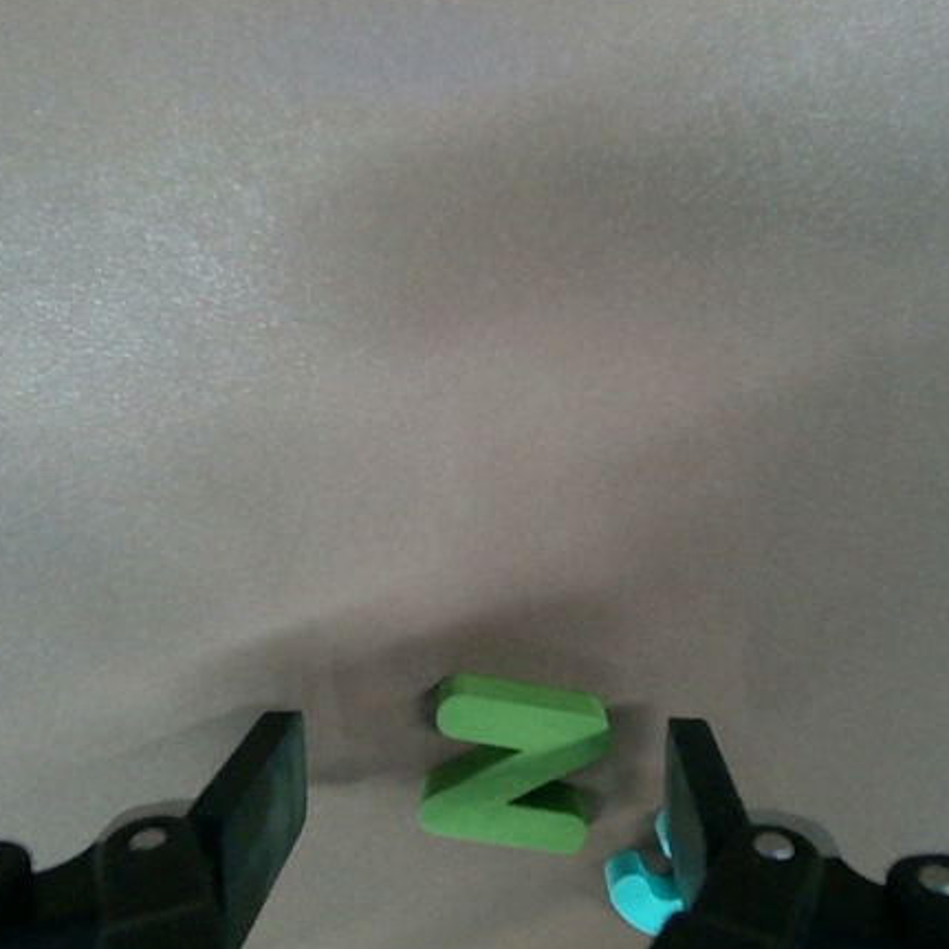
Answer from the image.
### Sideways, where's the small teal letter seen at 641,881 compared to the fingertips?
right 1.2in

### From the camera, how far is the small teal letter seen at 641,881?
6.4in

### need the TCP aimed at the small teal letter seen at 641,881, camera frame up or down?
down

